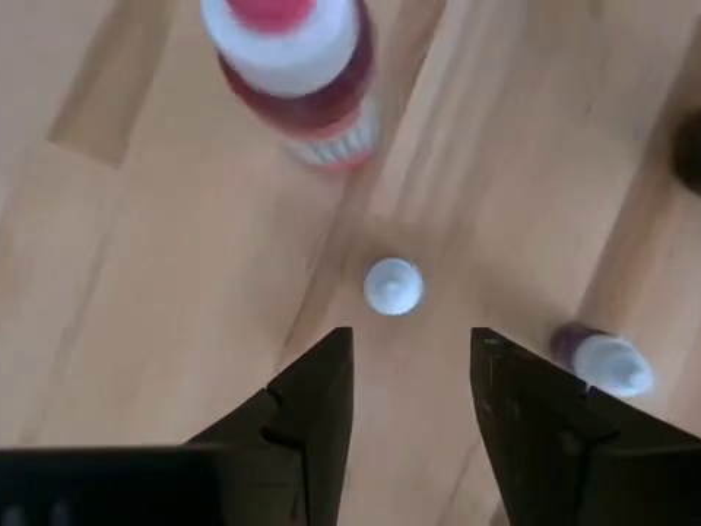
How far away does the spot at pixel (527,22) sit from the point where this was shot?
a) 17.1 cm
b) 4.5 cm
c) 2.3 cm
d) 8.8 cm
a)
Say the depth of the spot at pixel (251,393).
a) 12.1 cm
b) 26.7 cm
c) 18.0 cm
c)
Is the distance from the camera to the spot at pixel (234,51) greater than the distance to the spot at pixel (437,70)?
a) Yes
b) No
b)
How far does the spot at pixel (443,81) lie from the point of view of this shot?
a) 10.6 cm
b) 6.5 cm
c) 17.3 cm
c)
How far is the spot at pixel (186,291) from me, looking through this camera?
a) 38.6 cm
b) 18.1 cm
b)
